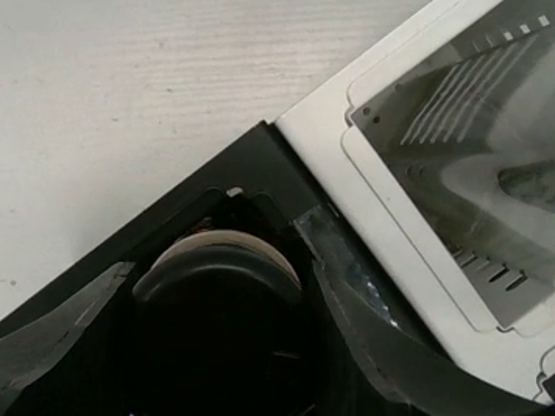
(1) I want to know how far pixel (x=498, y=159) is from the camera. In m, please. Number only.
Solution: 0.130
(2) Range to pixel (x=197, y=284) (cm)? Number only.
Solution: 12.0
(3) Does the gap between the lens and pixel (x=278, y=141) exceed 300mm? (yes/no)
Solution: No.
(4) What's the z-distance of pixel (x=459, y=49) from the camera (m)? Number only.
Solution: 0.197
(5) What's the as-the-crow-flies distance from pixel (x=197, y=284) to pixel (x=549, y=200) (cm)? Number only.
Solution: 6.8
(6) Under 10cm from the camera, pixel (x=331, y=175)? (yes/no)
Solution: No.
